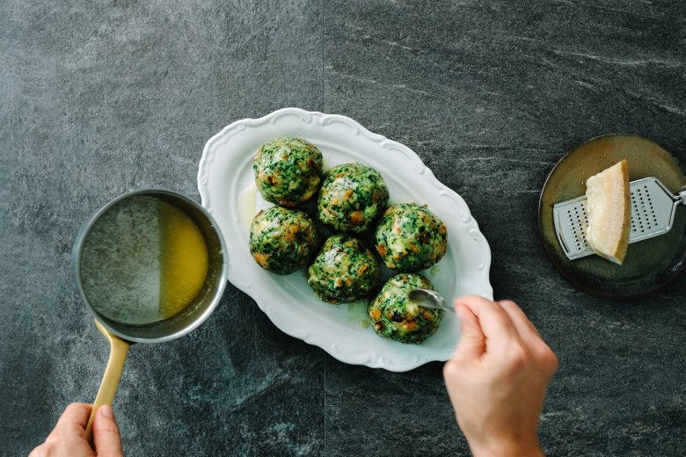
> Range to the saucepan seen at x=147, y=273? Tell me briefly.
About 66.7 centimeters from the camera.
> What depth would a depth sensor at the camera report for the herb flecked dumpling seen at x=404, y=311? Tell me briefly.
70.2 centimeters, roughly.
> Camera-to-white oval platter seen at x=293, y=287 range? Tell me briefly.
Close to 75.4 centimeters.
